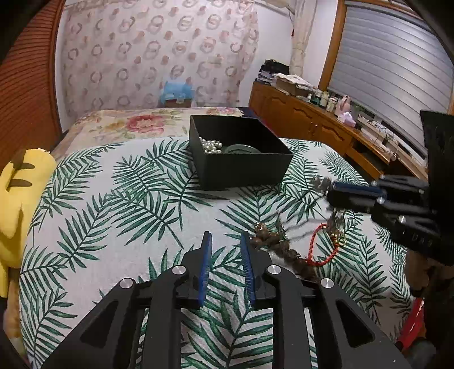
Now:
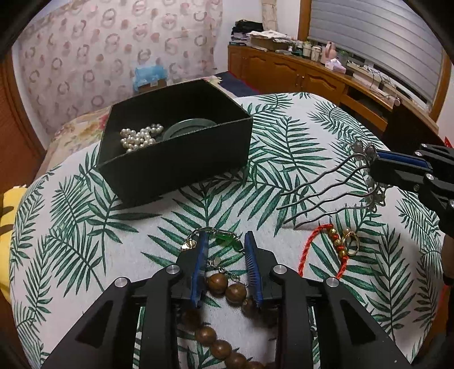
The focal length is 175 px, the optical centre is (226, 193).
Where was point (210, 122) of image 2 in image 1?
[256, 150]
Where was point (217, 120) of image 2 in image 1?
[262, 150]
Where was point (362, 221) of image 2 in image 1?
[348, 230]
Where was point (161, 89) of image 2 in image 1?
[229, 117]
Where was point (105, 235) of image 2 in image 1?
[182, 204]
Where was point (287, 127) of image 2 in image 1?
[304, 165]
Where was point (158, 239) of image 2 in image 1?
[227, 213]
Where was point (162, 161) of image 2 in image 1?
[241, 165]
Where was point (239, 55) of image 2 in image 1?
[262, 94]
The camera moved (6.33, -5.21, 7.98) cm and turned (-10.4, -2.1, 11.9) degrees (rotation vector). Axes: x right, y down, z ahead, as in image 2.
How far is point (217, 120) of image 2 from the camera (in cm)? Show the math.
Same point in image 1: (262, 150)
Lens distortion: too large to triangulate
Depth ≈ 19.8 cm
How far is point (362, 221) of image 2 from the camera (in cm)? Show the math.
Same point in image 1: (348, 230)
Lens distortion: too large to triangulate
Depth ≈ 13.7 cm
